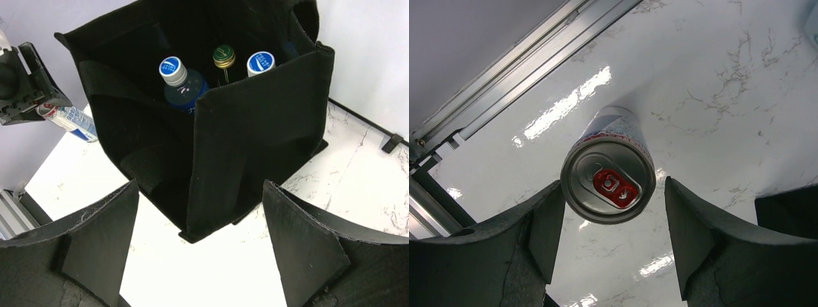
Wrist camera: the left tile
If the gripper moves 7 cm in the direction it points, is it still short of the bag @ (256,128), or not? True or false?

True.

L/R offset to the bag @ (256,128) from the tips (centimetres)?

right 5.4

